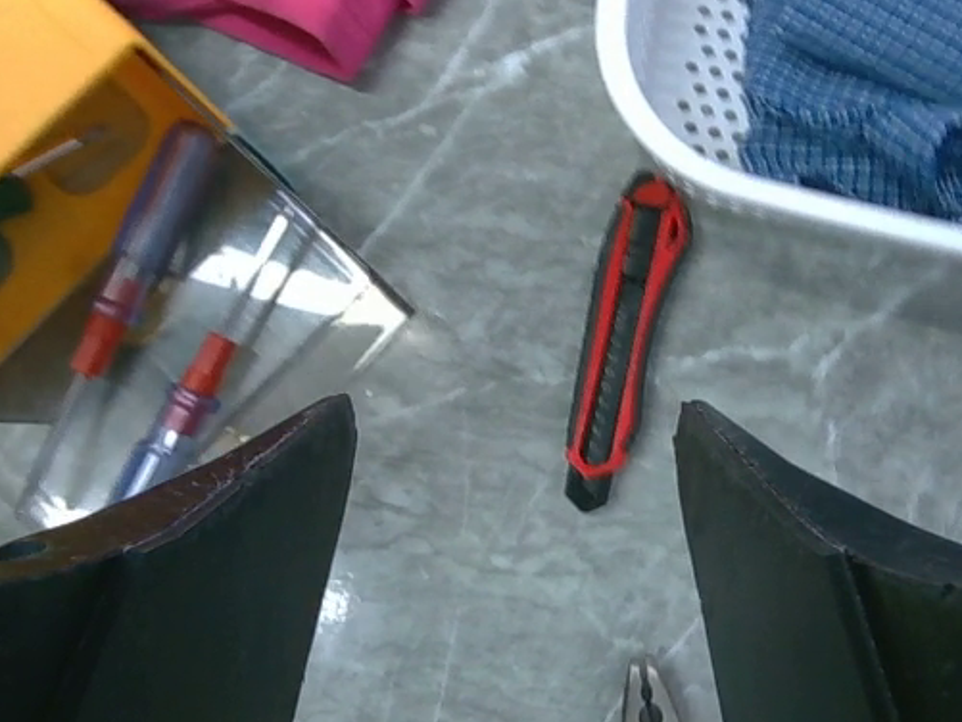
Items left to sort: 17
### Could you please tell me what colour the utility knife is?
The utility knife is red and black.

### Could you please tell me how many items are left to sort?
17 items

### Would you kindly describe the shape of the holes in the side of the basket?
Small and round

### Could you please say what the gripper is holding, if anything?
Nothing, it is empty

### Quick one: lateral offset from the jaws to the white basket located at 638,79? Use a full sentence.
In the left-right direction, the white basket located at 638,79 is displaced from the claw by 0.044 m to the right.

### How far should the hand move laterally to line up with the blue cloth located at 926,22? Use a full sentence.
Taken left-right from the claw, the blue cloth located at 926,22 is located 0.175 m to the right.

